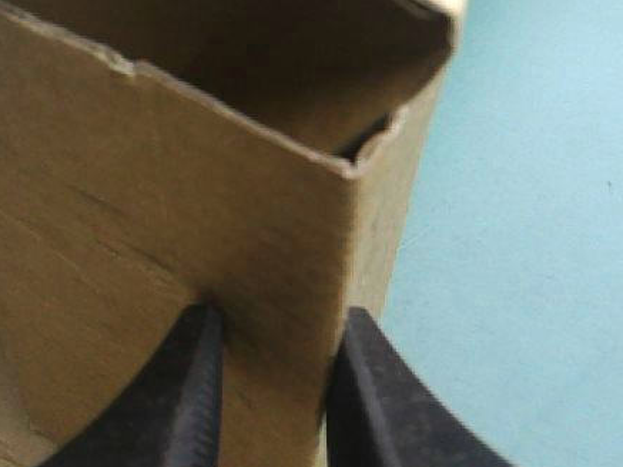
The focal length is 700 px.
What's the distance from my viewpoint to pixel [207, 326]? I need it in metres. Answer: 0.108 metres.
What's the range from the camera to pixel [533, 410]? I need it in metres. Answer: 0.277 metres.
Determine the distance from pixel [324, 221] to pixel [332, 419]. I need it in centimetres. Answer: 3.9 centimetres.
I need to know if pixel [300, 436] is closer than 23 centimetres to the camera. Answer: Yes.
